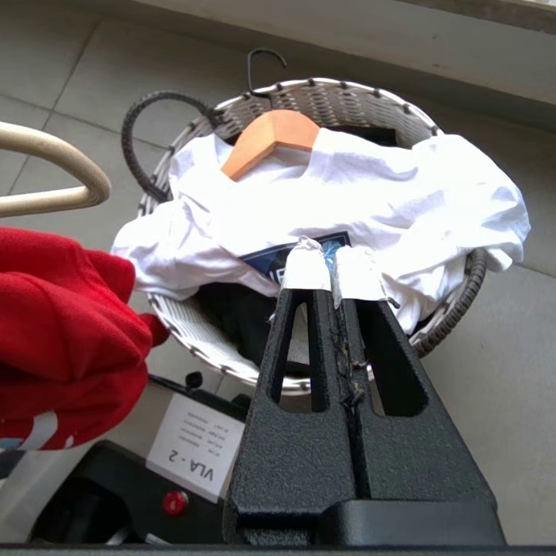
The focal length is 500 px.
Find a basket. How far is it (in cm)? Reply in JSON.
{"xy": [340, 103], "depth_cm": 57.9}
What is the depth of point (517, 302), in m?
0.785
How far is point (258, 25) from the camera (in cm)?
90.4
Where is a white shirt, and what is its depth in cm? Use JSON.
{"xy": [422, 203], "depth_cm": 48.4}
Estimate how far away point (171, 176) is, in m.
0.604
